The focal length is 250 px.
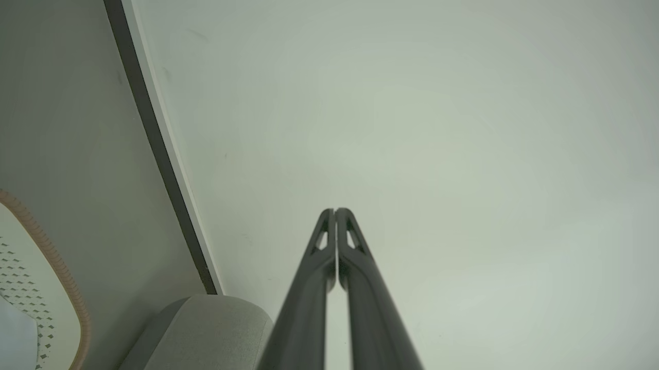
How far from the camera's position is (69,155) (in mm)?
448

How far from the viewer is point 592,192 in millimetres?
659

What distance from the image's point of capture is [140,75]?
56.0 cm

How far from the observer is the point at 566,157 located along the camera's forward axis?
61.8 cm

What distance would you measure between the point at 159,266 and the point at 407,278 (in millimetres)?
782

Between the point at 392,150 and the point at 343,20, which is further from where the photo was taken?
the point at 392,150

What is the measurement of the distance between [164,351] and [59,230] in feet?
1.085

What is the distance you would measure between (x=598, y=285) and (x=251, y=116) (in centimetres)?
129.6

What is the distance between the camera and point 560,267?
812 millimetres

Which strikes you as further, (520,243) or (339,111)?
(520,243)

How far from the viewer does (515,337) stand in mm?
1035

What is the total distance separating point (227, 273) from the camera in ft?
2.951

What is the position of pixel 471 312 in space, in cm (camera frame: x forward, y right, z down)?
(95.8, 55.2, 45.5)

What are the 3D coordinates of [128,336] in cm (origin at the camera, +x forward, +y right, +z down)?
(58.4, -48.9, 34.4)

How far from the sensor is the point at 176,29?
0.518 meters

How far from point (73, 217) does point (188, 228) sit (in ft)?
1.113

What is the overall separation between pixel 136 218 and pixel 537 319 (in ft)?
4.703

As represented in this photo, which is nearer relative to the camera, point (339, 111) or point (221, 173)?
point (339, 111)

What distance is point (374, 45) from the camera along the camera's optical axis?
52.6 centimetres

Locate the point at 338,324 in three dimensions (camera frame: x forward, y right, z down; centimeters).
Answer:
(97.7, 3.5, 50.2)

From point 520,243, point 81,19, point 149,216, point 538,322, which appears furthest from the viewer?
point 538,322

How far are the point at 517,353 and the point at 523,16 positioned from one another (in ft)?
4.378

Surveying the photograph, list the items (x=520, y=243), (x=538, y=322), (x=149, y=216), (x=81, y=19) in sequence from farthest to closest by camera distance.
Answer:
(x=538, y=322) > (x=520, y=243) > (x=149, y=216) > (x=81, y=19)
